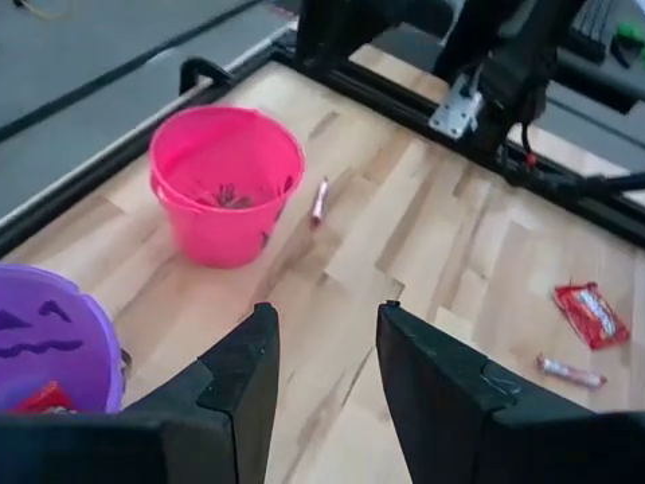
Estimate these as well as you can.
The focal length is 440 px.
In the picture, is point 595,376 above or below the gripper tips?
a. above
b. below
b
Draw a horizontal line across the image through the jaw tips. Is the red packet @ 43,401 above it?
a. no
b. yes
a
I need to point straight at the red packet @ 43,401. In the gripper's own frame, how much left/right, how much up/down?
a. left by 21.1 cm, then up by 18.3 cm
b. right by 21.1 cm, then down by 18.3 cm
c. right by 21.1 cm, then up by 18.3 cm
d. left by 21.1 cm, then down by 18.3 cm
d
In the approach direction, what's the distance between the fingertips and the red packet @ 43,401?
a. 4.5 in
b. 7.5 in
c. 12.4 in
b
